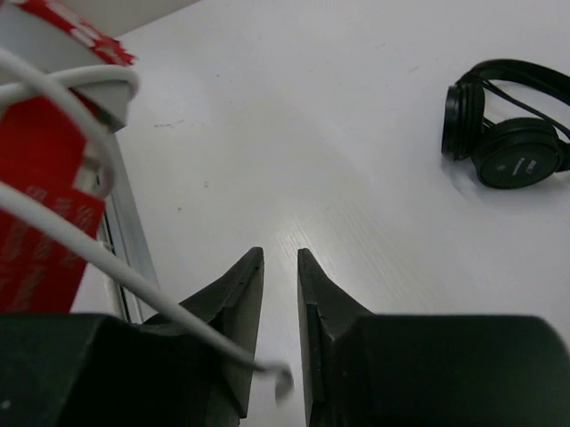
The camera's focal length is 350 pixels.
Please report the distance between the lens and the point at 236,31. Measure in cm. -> 54.3 cm, roughly.
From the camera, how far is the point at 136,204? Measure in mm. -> The camera is 402 mm from the point at 136,204.
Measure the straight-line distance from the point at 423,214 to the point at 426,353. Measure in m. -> Straight line: 0.325 m.
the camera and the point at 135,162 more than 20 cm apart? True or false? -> true
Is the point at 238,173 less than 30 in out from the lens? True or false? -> true
